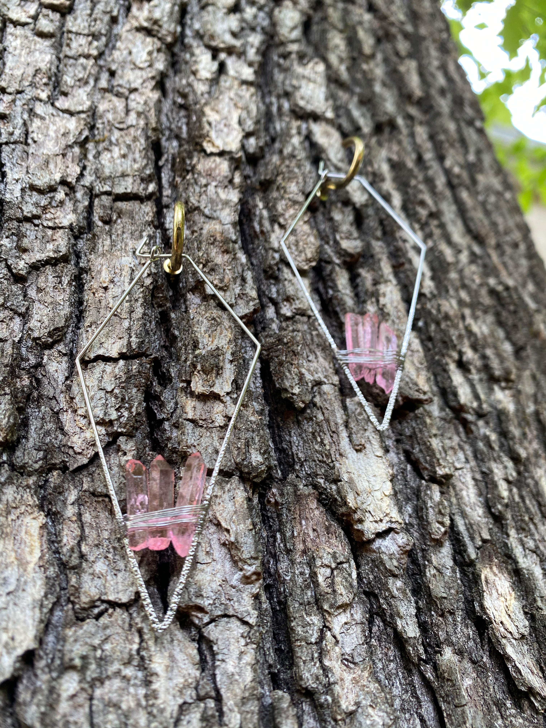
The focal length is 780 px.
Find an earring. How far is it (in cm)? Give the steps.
Pixel: (157, 482)
Opposite edges: (157, 630), (177, 202)
Size in the image = sqrt((177 - 157)**2 + (630 - 202)**2) = 428 px
True size ~ 6.8 cm
Depth = focal length * true size / size in the image = 780 * 6.8 / 428 = 12.4 cm
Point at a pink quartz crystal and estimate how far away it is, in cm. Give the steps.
Pixel: (188, 498)
Opposite edges: (179, 555), (197, 453)
Size in the image = sqrt((197 - 179)**2 + (555 - 453)**2) = 104 px
True size ~ 1.7 cm
Depth = focal length * true size / size in the image = 780 * 1.7 / 104 = 12.8 cm
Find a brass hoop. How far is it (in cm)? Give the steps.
Pixel: (177, 242)
Opposite edges: (172, 274), (180, 202)
Size in the image = sqrt((180 - 172)**2 + (274 - 202)**2) = 72 px
True size ~ 1.3 cm
Depth = focal length * true size / size in the image = 780 * 1.3 / 72 = 14.1 cm
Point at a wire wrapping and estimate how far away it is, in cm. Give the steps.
Pixel: (164, 517)
Opposite edges: (125, 523), (205, 510)
Size in the image = sqrt((205 - 125)**2 + (523 - 510)**2) = 81 px
True size ~ 1.3 cm
Depth = focal length * true size / size in the image = 780 * 1.3 / 81 = 12.5 cm
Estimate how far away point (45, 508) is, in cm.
11.9
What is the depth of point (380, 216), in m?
0.173
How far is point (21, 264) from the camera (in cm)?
13.5
